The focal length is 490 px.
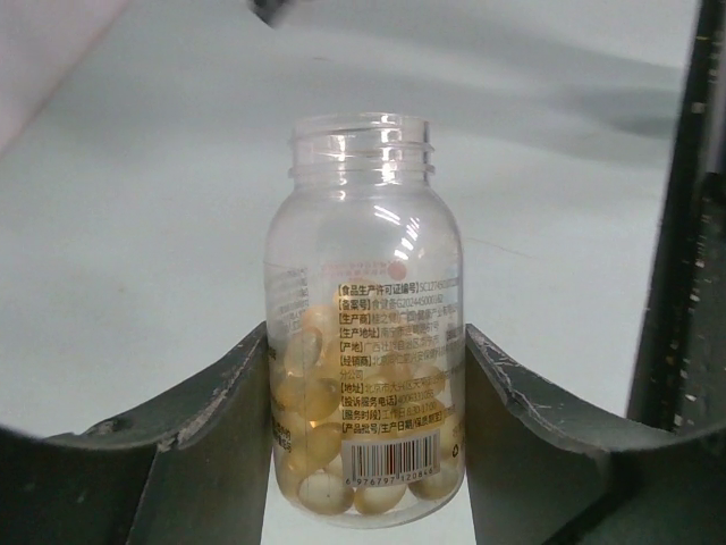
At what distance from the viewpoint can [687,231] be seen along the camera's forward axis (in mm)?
423

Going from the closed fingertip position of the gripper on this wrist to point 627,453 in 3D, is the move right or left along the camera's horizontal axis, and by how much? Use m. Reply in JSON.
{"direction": "right", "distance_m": 0.022}

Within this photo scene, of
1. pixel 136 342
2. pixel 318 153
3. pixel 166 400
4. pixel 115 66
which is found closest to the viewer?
pixel 166 400

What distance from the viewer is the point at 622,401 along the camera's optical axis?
366mm

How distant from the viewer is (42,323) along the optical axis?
0.472 metres

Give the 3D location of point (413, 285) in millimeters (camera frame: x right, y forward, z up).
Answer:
(11, 109, -3)

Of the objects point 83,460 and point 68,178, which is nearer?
point 83,460

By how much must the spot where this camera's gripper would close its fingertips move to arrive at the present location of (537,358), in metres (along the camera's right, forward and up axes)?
(0.138, 0.240, -0.050)

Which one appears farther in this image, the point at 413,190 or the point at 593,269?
the point at 593,269

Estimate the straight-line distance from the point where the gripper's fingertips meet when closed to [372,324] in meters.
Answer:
0.042

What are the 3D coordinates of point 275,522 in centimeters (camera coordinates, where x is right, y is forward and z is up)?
(-6.5, 36.5, -18.7)

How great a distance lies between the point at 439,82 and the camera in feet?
1.756

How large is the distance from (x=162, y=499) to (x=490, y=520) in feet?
0.224

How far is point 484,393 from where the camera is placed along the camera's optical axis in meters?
0.105

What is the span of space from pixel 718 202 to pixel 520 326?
215 mm

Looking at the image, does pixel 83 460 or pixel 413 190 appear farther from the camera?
pixel 413 190

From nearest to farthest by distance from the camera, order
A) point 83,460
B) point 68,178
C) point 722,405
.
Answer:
point 83,460 < point 722,405 < point 68,178

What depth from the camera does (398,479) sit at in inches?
4.26

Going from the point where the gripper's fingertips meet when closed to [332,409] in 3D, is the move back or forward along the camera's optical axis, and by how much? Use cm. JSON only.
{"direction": "back", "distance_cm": 4.0}

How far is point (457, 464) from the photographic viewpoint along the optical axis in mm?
117

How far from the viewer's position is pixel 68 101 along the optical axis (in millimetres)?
608

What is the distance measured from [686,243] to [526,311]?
0.519ft

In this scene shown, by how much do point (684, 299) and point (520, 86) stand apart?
27.2 cm

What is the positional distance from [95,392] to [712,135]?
0.620 meters

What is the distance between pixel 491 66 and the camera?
1.754 feet

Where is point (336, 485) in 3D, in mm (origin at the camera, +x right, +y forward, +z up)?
(-6, 109, -48)

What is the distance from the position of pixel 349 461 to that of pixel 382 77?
1.688ft
